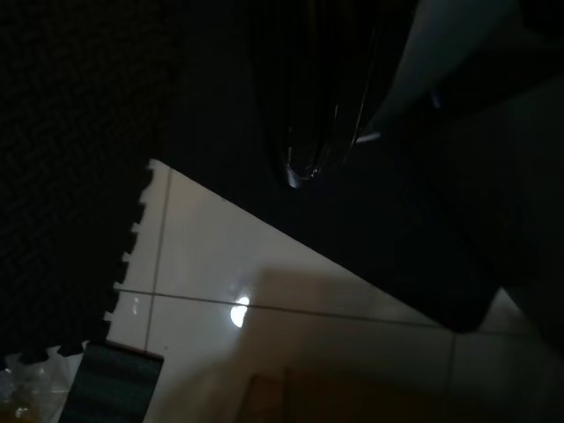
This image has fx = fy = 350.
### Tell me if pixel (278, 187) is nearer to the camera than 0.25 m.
No

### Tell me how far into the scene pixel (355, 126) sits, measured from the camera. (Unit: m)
0.081 m

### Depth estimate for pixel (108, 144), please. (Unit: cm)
51.6 cm

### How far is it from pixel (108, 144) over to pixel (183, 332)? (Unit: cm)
33.1 cm

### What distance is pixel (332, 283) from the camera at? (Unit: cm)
63.6 cm

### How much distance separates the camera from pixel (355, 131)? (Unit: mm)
83 mm

